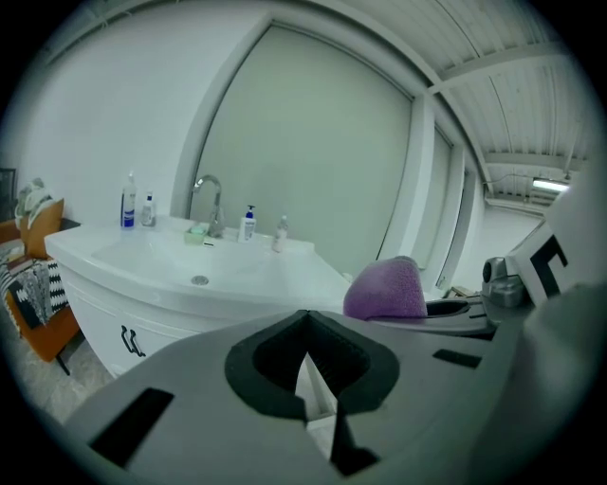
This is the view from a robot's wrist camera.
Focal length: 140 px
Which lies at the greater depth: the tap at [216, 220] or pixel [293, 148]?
pixel [293, 148]
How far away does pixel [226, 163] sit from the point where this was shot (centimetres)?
70.4 centimetres
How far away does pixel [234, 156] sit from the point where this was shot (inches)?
27.9 inches
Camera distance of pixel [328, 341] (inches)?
2.8 inches
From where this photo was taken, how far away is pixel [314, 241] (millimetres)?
1013 millimetres
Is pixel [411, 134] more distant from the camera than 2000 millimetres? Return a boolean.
false
